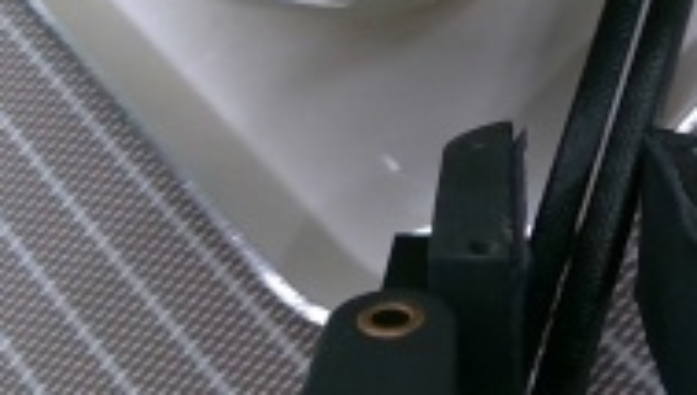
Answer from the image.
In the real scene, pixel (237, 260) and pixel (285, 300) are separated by 1.2 centimetres, point to point.
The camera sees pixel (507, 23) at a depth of 13.7 centimetres.
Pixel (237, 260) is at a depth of 14.8 centimetres.
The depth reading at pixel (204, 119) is 15.5 centimetres.
